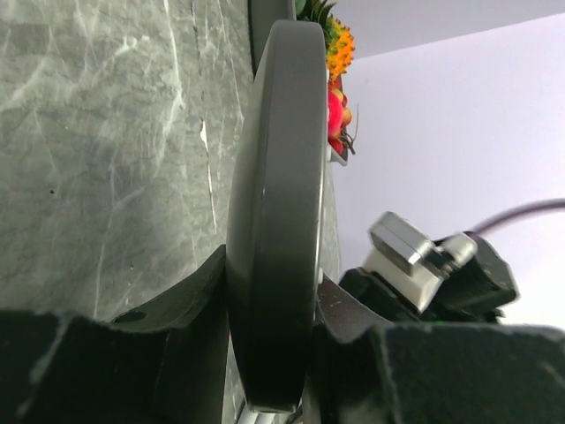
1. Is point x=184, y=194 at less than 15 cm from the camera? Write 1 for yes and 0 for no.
0
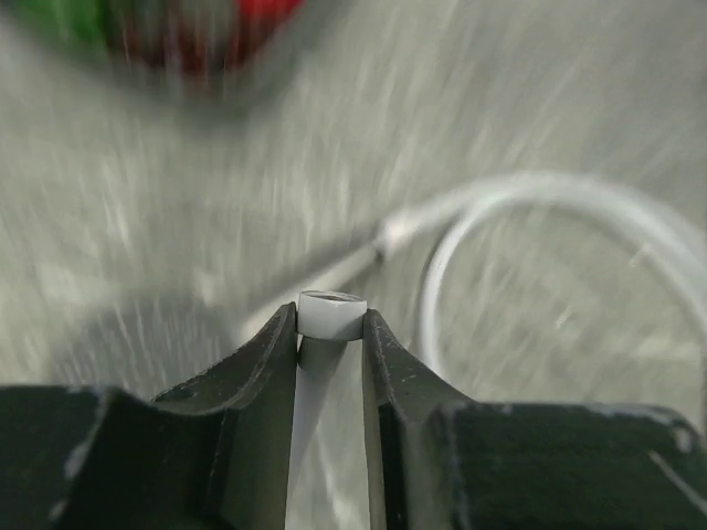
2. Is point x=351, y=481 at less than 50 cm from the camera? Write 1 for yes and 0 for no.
1
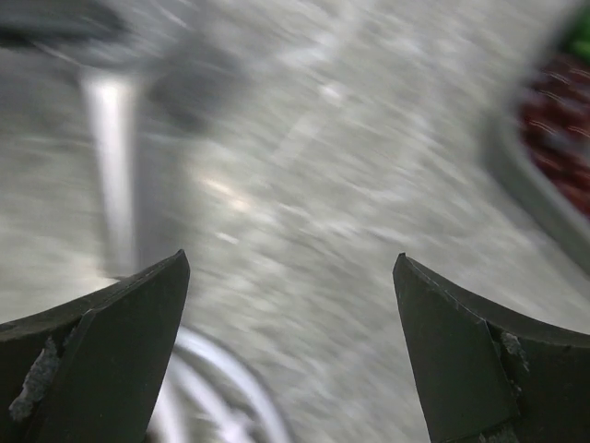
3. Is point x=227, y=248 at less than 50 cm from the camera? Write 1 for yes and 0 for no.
1
